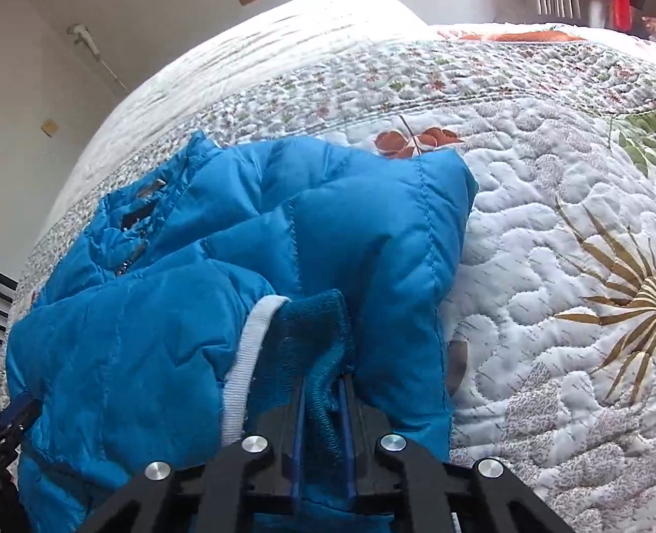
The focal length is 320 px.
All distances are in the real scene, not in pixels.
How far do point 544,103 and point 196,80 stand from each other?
576mm

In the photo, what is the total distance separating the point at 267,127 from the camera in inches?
10.66

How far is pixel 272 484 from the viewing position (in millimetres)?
62

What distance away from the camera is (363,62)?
279 millimetres

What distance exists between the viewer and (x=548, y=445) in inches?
3.57

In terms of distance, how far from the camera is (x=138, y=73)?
50.88 inches

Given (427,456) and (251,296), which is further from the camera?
(251,296)

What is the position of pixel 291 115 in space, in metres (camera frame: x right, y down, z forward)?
(-0.032, -0.139, 0.266)

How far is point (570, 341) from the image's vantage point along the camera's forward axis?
107 millimetres

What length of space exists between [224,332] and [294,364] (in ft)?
0.107

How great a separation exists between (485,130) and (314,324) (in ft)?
0.572

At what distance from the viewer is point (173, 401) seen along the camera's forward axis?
11.3 cm

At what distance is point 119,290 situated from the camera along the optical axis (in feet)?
0.595

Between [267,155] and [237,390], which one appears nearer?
[237,390]

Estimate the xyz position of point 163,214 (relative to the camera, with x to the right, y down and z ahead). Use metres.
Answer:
(-0.138, -0.047, 0.241)

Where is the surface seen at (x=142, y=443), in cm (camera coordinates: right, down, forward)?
(-8.5, 7.8, 11.0)

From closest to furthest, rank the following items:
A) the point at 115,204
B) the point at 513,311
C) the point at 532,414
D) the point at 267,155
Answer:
the point at 532,414, the point at 513,311, the point at 267,155, the point at 115,204

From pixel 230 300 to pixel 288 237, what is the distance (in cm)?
4.1

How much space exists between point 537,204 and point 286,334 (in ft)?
0.485

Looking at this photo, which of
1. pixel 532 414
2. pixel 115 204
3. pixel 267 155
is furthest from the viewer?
pixel 115 204

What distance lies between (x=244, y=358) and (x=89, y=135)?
74.34 inches

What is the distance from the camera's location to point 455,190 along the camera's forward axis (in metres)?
0.125

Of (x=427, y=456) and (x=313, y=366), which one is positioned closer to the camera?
(x=427, y=456)
